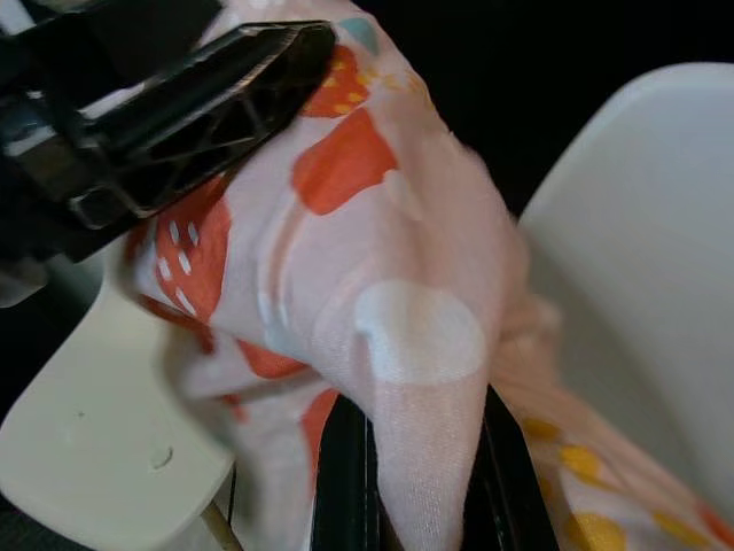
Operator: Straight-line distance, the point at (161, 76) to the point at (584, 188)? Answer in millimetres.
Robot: about 409 millimeters
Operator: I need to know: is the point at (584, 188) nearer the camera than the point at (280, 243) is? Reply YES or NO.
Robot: NO
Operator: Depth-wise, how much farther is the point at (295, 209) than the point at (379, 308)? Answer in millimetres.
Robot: about 27 millimeters
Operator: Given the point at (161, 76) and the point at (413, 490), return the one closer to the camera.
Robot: the point at (413, 490)
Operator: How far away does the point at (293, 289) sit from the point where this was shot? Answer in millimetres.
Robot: about 86 millimeters
